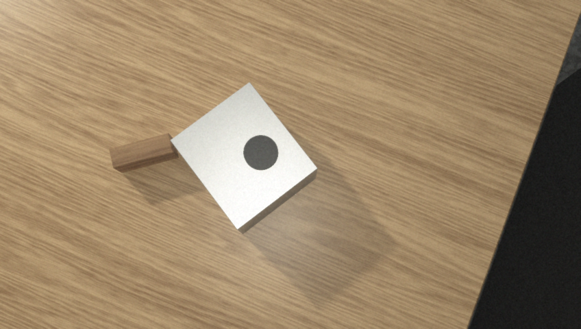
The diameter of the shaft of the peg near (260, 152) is 0.038 m.
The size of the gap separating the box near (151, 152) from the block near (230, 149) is 0.005 m.
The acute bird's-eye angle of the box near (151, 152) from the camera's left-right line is 15°.
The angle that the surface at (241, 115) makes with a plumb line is 90°.
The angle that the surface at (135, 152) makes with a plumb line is 90°.
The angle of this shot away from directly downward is 10°.
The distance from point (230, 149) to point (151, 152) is 0.101 m.
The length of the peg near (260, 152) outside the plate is 0.006 m.
